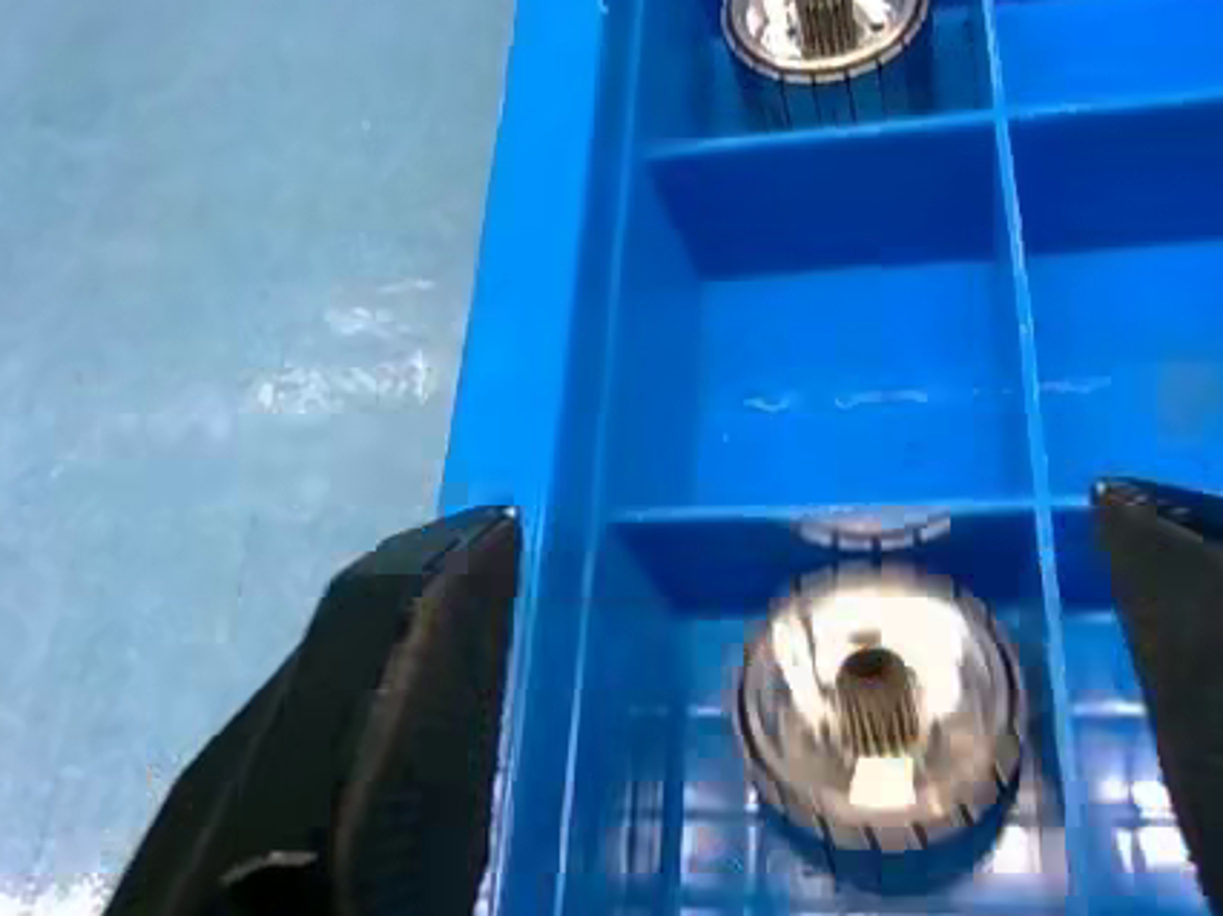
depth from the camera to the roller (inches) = 6
